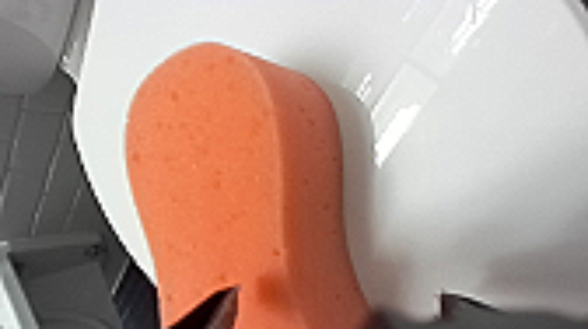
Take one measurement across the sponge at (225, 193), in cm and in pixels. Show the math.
Physical size ≈ 11.9 cm
Endpoints: (138, 208), (341, 175)
Size in the image = √((341 - 138)² + (208 - 175)²) = 206 px
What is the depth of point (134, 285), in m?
1.16
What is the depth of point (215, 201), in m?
0.15
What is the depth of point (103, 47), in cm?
33.5
